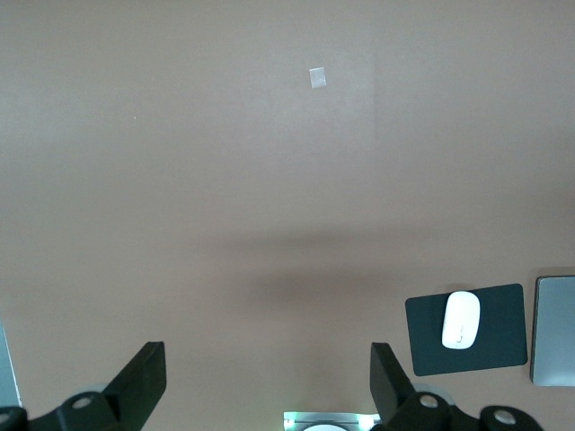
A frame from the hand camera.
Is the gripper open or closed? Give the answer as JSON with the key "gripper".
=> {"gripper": "open"}
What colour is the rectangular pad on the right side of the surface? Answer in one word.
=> Black
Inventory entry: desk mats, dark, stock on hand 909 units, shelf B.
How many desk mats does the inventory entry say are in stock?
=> The entry lists 909 units in stock.
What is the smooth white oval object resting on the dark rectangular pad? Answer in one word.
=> Mouse
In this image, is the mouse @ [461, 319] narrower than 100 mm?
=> Yes
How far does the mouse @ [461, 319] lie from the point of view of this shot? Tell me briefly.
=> Depth: 623 mm.
